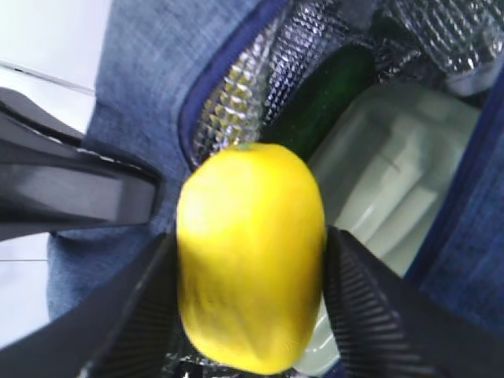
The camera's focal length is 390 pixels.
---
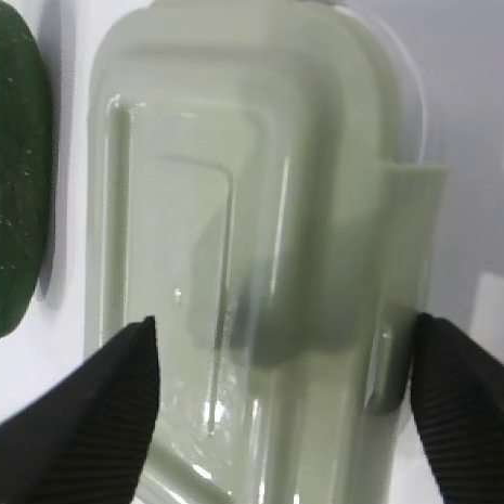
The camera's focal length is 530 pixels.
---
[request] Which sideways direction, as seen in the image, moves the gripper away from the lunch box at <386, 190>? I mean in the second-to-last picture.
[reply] Left
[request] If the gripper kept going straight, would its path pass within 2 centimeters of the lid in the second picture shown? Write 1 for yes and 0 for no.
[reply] 0
